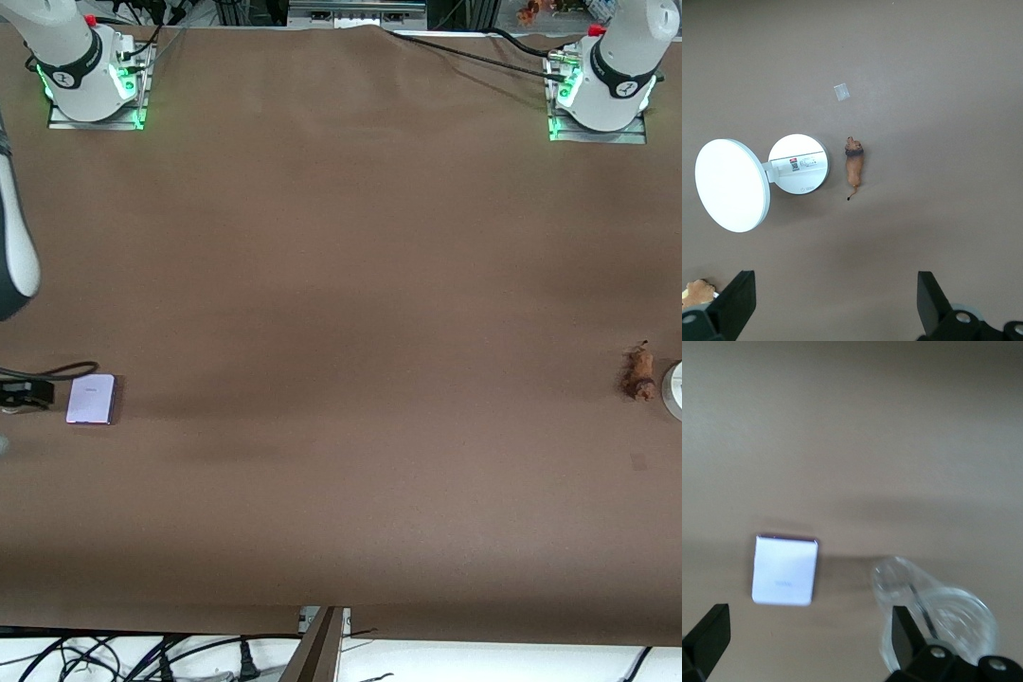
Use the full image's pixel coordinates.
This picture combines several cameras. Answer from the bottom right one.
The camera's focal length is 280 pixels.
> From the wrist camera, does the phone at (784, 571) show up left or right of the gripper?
left
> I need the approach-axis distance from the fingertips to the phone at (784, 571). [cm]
18.1
